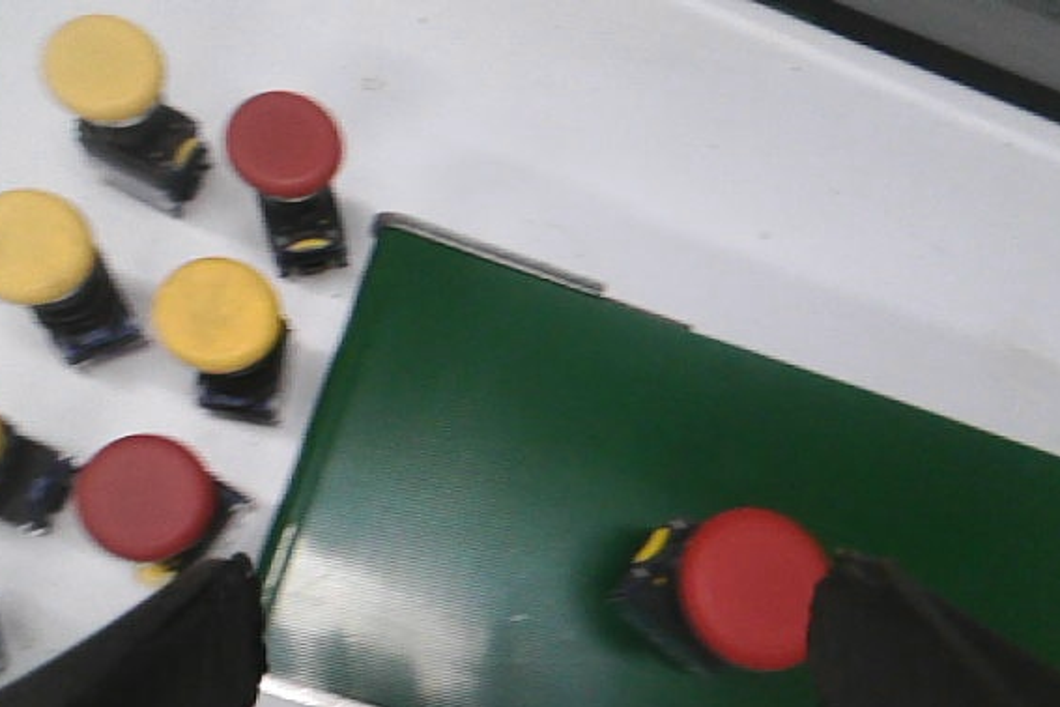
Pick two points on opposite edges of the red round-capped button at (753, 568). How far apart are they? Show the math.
Real size ≈ 3.8 cm
Opposite edges: (730, 661), (768, 511)
Apparent size = √((768 − 730)² + (661 − 511)²) = 155 px
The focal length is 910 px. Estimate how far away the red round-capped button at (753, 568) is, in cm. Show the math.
Distance from the camera = focal length × real size / apparent size = 910 × 3.8 / 155 = 22.3 cm
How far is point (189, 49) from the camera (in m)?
0.38
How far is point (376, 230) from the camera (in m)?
0.31
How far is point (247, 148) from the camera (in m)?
0.30
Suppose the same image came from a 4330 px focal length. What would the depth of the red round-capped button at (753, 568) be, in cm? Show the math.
Distance from the camera = focal length × real size / apparent size = 4330 × 3.8 / 155 = 106.2 cm
